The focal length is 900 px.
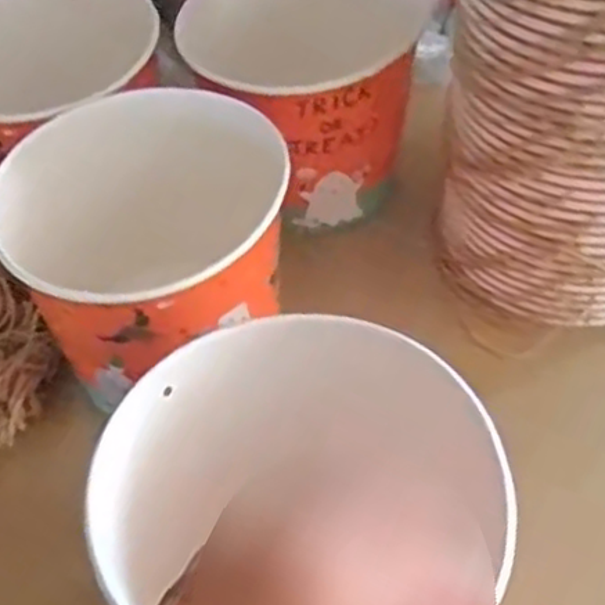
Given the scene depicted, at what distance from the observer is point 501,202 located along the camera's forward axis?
20.38 inches

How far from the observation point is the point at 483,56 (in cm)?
47.3

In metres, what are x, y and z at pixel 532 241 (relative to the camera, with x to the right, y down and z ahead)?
(0.129, -0.035, 0.513)

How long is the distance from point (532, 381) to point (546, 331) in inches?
1.50

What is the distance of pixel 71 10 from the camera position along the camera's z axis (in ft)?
2.138

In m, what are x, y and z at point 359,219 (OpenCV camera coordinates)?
(0.040, -0.058, 0.629)

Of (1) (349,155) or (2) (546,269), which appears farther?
(1) (349,155)

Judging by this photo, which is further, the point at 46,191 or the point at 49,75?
the point at 49,75

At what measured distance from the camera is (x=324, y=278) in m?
0.561

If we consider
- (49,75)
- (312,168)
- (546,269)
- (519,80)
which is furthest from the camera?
(49,75)

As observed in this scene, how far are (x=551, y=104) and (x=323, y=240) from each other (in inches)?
7.78

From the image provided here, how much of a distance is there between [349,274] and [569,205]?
5.83 inches

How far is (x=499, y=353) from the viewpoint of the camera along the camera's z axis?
539 mm

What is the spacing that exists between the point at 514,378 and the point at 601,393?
0.049 metres

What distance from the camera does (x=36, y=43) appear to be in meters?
0.651

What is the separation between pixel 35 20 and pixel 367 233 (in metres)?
0.285

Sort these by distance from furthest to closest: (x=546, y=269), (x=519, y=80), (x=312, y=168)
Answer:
(x=312, y=168) → (x=546, y=269) → (x=519, y=80)

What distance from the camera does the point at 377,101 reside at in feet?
1.806

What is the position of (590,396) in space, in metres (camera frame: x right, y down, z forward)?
(0.163, 0.053, 0.521)

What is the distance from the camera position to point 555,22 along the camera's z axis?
1.375 feet

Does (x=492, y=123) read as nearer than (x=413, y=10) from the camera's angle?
Yes

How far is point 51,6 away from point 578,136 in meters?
0.392

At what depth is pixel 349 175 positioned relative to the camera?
586 mm
